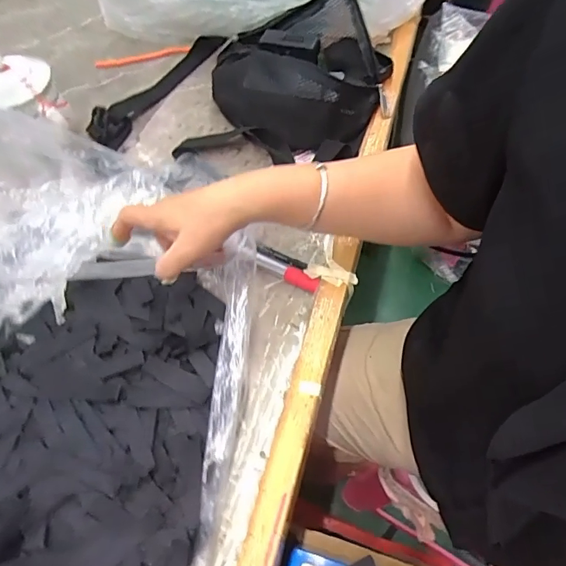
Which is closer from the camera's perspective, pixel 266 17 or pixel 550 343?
pixel 550 343

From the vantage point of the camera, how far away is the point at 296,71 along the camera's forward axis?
53.8 cm

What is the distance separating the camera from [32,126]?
0.511 m

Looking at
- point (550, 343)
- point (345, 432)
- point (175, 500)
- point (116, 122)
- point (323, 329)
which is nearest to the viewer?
point (550, 343)

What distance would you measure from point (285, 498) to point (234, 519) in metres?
0.054

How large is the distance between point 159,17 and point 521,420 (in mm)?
704

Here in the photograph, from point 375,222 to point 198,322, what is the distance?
0.204 m

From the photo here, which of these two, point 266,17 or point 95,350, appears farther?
point 266,17

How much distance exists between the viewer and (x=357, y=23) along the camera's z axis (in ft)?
1.777

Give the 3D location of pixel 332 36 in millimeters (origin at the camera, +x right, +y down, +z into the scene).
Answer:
(74, -362, 640)

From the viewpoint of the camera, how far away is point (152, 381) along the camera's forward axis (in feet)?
1.411

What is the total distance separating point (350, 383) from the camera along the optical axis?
0.535 metres

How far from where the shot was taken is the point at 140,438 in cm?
40.3

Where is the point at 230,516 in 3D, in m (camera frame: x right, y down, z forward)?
(-0.043, 0.197, 0.380)

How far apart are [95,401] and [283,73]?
1.400 ft

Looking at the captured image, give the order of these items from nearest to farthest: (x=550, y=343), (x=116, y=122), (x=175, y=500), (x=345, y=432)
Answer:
1. (x=550, y=343)
2. (x=175, y=500)
3. (x=345, y=432)
4. (x=116, y=122)

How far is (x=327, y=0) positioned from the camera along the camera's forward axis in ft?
1.896

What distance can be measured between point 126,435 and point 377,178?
320 mm

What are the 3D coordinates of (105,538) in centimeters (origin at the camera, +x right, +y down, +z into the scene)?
(-13.9, 20.2, 36.7)

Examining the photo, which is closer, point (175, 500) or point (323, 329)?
point (175, 500)

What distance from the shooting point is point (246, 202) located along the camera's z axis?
373 mm

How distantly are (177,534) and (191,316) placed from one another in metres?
0.193

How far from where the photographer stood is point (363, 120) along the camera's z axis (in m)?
0.546
